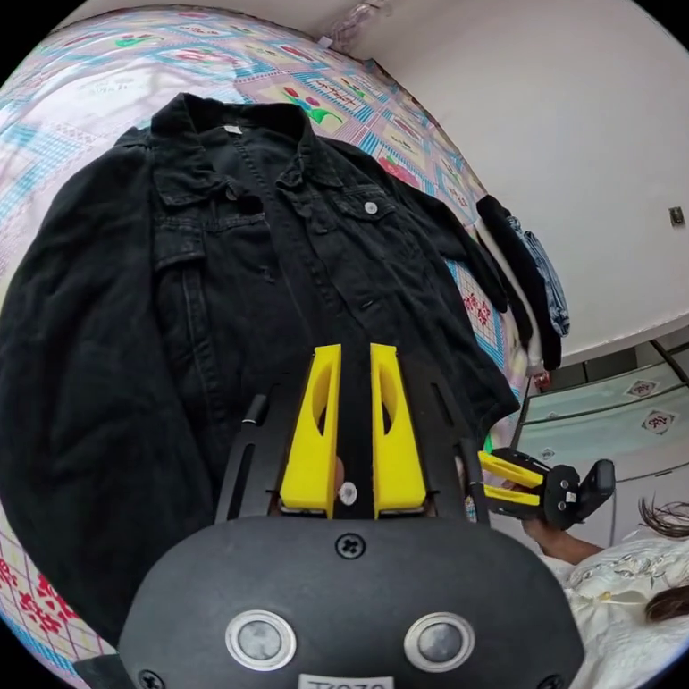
Does the spot at pixel (309, 313) or the spot at pixel (237, 465) sit farther from the camera? spot at pixel (309, 313)
Please report the distance between the lens and the spot at pixel (215, 194). I need it in inches. Round it. Digits only. 7
Using depth, how far is the spot at pixel (457, 289) from the spot at pixel (436, 480)? I need it in inches. Round it. Digits only. 14
Would you say the spot at pixel (158, 469) lies more than 8 in from where the camera is? Return a boolean. false
How far is the spot at pixel (326, 273) from where the picture was taken? I need it in inches. Round it. Digits only. 9
How far does the spot at pixel (457, 289) lie from the point of view of this shot? I need it in inches. Round it. Digits only. 14
dist the spot at pixel (326, 273) to the spot at pixel (215, 194)? I need it in inches. Round it. Digits only. 5
What is the direct line distance between the spot at pixel (309, 313) and the spot at pixel (237, 465)? I need it in inches. Round it. Digits only. 6
